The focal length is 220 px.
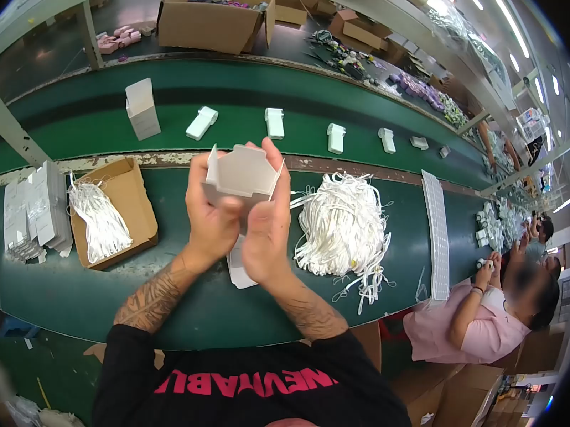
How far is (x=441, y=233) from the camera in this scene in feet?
2.15

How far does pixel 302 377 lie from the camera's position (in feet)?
0.81

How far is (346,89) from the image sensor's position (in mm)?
754

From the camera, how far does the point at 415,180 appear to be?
699 mm

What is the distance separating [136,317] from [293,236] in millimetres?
353

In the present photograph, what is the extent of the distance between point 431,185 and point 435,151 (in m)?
0.32

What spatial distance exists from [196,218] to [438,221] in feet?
2.60

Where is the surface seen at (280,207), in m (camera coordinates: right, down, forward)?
(-0.005, -0.006, 0.224)

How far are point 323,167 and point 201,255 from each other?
416mm

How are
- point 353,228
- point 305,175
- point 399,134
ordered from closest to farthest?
point 353,228 → point 305,175 → point 399,134

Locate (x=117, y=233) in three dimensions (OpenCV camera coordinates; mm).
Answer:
(-339, 40, 350)

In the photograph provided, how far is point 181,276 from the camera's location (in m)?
0.25

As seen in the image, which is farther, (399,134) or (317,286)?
(399,134)

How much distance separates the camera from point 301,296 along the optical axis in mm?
283

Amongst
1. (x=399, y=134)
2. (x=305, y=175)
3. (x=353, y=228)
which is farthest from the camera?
(x=399, y=134)

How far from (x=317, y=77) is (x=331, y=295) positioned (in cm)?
75.5

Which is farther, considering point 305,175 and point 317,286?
point 305,175

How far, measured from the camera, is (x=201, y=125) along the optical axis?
18.55 inches

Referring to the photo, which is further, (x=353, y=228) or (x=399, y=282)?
(x=399, y=282)

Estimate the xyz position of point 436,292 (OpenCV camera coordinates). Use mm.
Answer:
(514, 257, 574)

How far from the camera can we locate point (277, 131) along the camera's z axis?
0.54 m

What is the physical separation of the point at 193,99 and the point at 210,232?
53.5 cm

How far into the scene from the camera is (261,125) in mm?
553
